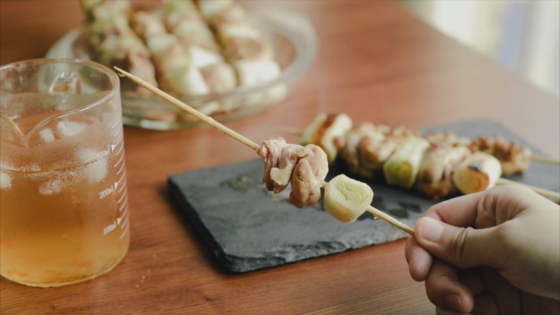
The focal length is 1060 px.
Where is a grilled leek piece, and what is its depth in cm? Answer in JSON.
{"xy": [405, 162], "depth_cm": 71.4}
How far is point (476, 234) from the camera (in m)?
0.555
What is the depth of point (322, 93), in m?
0.892
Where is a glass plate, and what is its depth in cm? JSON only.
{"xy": [230, 103], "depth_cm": 82.6}
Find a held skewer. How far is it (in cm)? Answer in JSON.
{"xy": [243, 138], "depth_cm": 56.7}
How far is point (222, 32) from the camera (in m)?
0.909
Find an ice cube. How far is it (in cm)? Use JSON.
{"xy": [95, 166], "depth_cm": 60.5}
